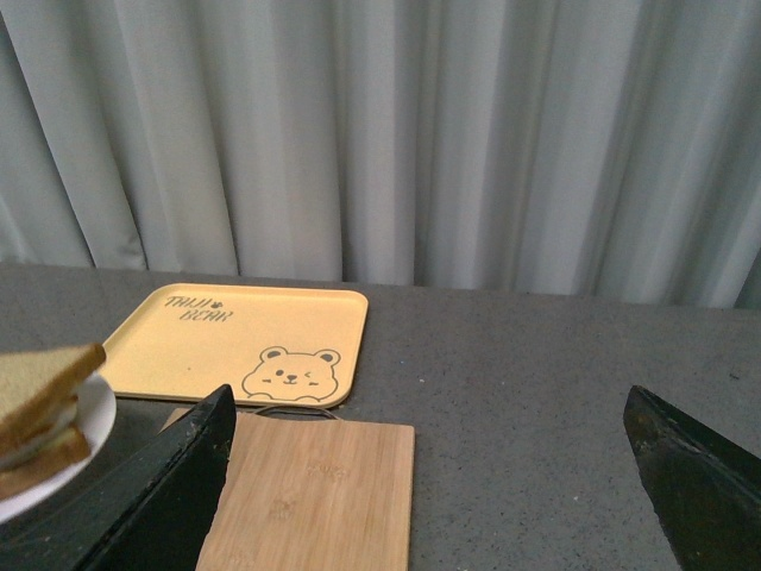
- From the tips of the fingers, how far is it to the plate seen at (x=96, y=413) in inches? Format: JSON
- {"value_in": 15.7}
